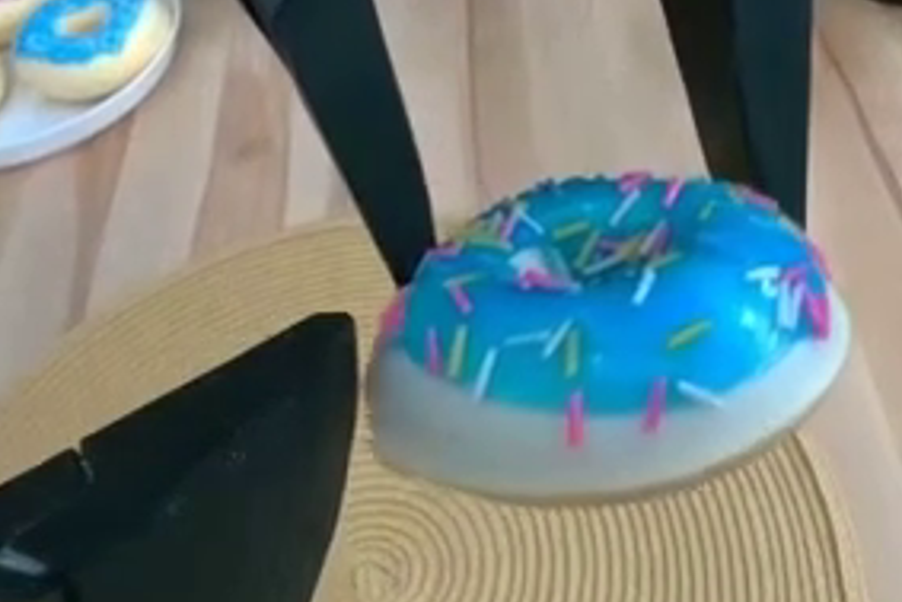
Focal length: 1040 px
The blue-iced donut near 613,342 is roughly 0.043 m across.
The camera sees the white plate at a depth of 0.543 m.
Going straight from the blue-iced donut near 613,342 to the white plate near 33,129 covers 0.547 m.
